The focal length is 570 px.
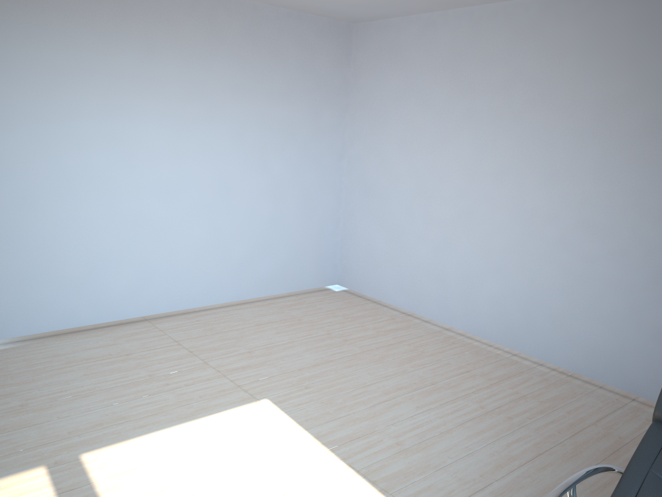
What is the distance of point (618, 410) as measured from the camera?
4039 mm

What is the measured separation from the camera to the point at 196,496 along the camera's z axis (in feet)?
9.30

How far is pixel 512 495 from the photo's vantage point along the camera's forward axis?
3.00 meters

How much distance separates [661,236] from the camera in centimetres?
399

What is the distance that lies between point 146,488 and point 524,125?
3826 millimetres

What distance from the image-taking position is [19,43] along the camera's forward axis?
166 inches

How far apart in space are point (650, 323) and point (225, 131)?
12.8 ft

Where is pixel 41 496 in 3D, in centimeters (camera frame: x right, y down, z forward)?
(-140, 119, 276)

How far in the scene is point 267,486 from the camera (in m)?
2.95

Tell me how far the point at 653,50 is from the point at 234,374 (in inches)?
147

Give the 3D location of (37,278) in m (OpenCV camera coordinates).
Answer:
(-2.36, 0.24, 4.60)

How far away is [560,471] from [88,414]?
2.82 m

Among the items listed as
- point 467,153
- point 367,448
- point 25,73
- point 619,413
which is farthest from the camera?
point 467,153

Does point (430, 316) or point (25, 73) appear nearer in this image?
point (25, 73)

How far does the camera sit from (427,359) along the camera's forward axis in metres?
4.75

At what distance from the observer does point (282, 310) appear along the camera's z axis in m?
5.79

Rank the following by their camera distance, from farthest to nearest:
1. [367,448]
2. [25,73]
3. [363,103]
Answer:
[363,103], [25,73], [367,448]

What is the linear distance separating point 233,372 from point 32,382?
136 cm

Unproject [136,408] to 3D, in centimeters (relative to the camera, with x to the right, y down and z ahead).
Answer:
(-124, 102, 366)

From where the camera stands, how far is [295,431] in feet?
11.5

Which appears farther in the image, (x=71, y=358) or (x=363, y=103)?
(x=363, y=103)

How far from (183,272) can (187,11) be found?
2.33m

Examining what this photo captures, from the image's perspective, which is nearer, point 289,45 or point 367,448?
point 367,448
